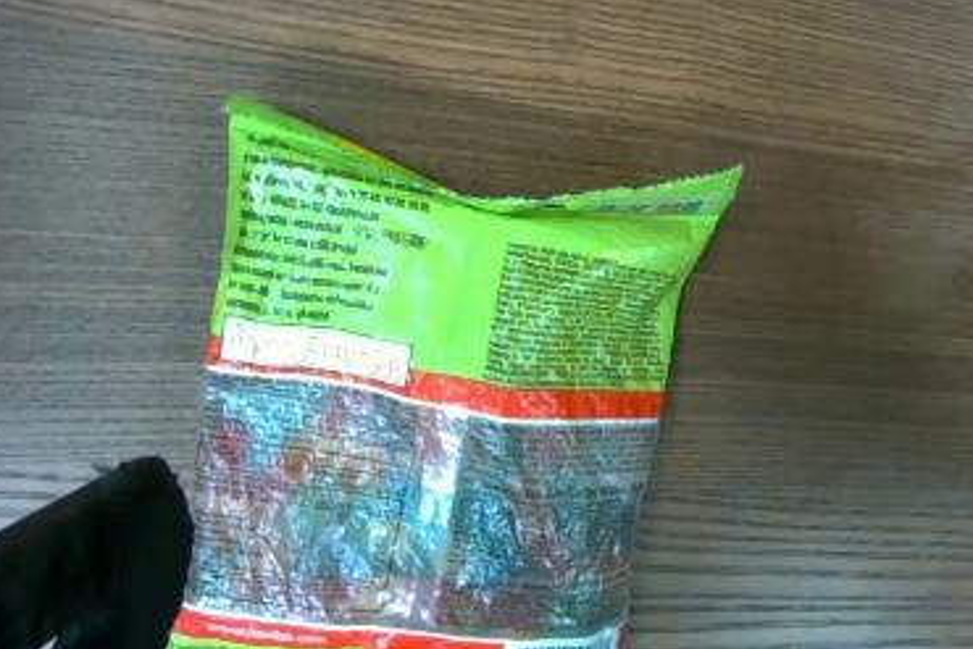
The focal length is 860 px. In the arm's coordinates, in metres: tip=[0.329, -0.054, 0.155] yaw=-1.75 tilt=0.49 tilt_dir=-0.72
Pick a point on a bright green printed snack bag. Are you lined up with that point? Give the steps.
Bright green printed snack bag: at (443, 321)
Going straight down, the gripper lands at: (474, 308)
Offset right in the image ~ -0.008 m
Offset up in the image ~ -0.004 m
Image right, in the arm's axes = (cos(yaw), sin(yaw)) = (cos(-1.75), sin(-1.75)) = (-0.178, -0.984)
Image up, in the arm's axes = (-sin(yaw), cos(yaw)) = (0.984, -0.178)
Move = offset right * image right + offset up * image up = -0.008 * (-0.178, -0.984) + (-0.004) * (0.984, -0.178) = (-0.003, 0.009) m
Target = tip + move = (0.329, -0.054) + (-0.003, 0.009) = (0.326, -0.045) m
Length of the move = sqrt((-0.003)**2 + 0.009**2) = 0.009 m
Lined up (within 0.02 m)? 0.009 < 0.02, so yes
